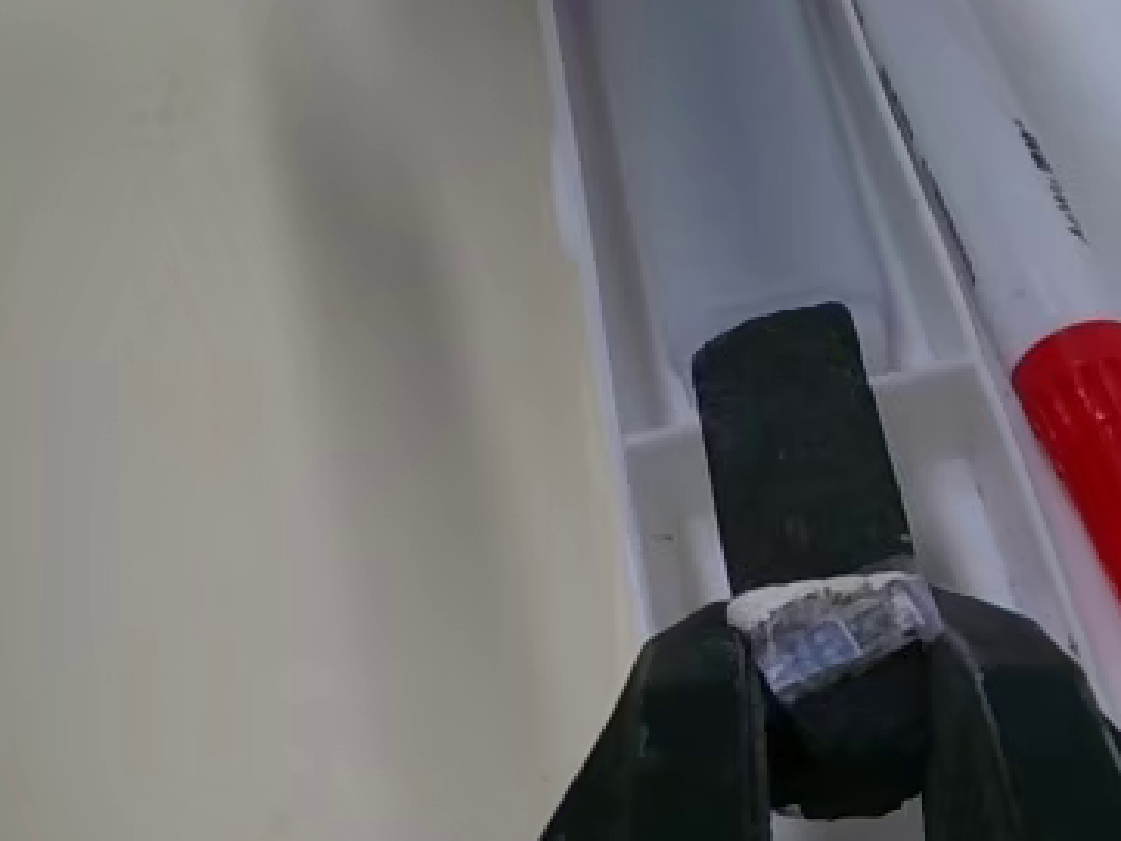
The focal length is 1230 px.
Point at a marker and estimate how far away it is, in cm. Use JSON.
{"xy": [1082, 377], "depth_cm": 12.8}
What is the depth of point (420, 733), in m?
0.135
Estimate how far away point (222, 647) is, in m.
0.143
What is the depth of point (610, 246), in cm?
15.4
